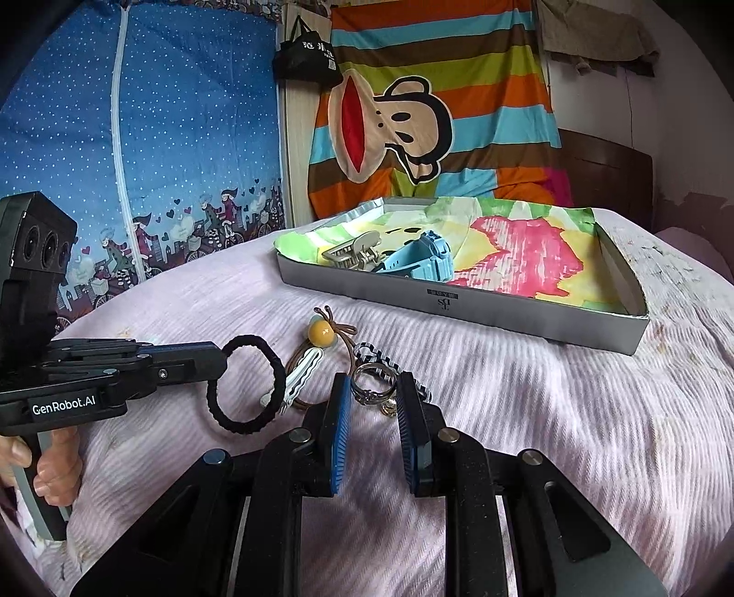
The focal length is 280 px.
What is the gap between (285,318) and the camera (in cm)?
21.4

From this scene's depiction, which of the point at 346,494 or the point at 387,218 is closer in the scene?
the point at 346,494

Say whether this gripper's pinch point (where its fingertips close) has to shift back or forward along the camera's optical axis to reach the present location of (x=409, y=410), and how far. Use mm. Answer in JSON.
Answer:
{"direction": "back", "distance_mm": 45}

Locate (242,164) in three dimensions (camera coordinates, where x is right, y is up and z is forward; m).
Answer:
(-0.480, 0.554, 0.893)

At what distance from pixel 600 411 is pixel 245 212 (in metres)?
1.128

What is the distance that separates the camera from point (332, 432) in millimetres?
74

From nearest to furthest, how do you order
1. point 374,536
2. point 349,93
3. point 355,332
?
point 374,536
point 355,332
point 349,93

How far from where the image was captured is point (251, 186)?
3.146ft

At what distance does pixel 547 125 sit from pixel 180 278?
156.1 cm

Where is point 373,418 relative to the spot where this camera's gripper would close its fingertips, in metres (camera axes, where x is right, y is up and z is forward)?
(0.001, -0.018, 0.004)

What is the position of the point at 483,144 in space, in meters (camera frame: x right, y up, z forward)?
(0.549, 0.788, 1.096)

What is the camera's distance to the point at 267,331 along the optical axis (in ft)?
0.661

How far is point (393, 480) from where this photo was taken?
10.5 centimetres

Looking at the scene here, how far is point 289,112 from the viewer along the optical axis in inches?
42.25

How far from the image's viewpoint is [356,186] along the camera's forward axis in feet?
4.020

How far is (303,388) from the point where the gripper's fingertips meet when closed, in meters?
0.049

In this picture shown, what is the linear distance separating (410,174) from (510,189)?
0.474 m

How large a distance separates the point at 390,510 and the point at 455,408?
0.196 feet

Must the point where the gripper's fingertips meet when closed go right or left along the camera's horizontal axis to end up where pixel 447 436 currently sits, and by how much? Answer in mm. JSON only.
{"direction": "right", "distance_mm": 21}

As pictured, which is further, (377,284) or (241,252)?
(241,252)

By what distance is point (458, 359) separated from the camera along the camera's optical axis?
15.5 cm

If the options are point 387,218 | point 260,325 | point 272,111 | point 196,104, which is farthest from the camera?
point 272,111

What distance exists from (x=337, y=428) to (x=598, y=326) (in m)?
0.175

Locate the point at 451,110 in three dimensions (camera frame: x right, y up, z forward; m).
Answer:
(0.426, 1.021, 1.140)

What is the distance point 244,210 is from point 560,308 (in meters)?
1.073

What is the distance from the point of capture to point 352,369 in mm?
159
